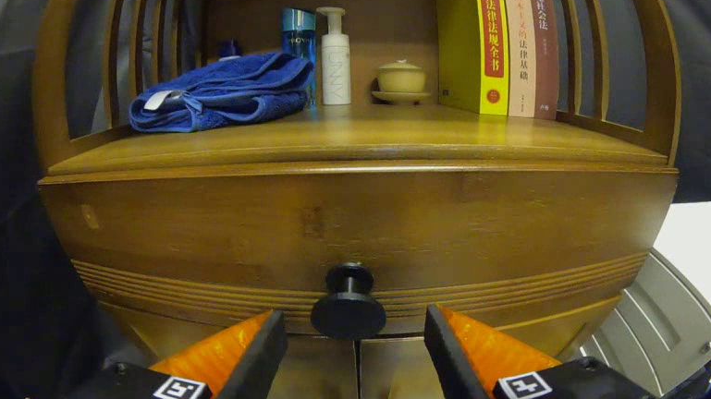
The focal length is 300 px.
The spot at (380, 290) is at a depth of 0.171 metres.
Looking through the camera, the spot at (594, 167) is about 0.150 metres away.
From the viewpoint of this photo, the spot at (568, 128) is 0.243 metres away.
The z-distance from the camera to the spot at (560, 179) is 0.151 metres.
